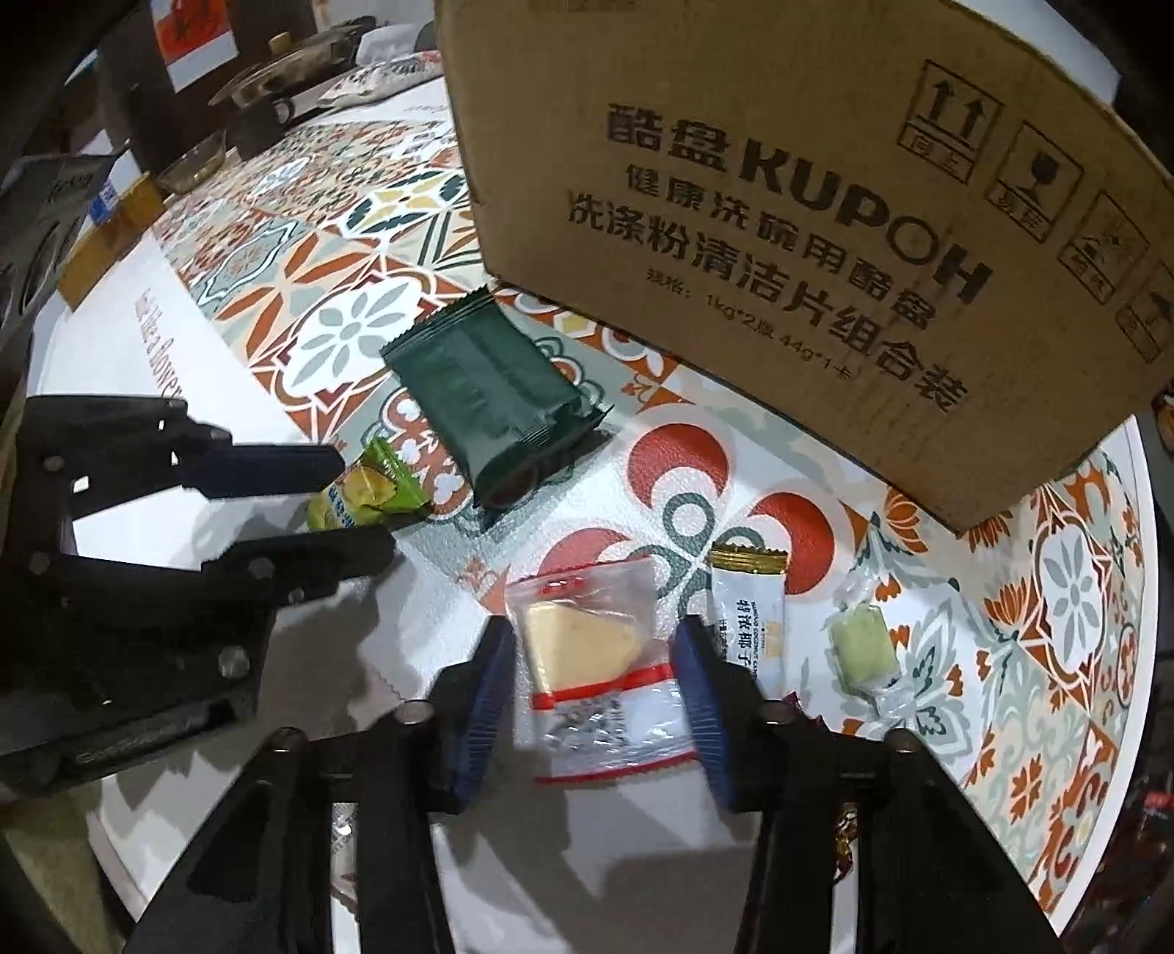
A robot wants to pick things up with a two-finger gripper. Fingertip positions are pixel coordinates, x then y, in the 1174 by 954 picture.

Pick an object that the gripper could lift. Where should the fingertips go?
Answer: [[823, 709], [904, 628]]

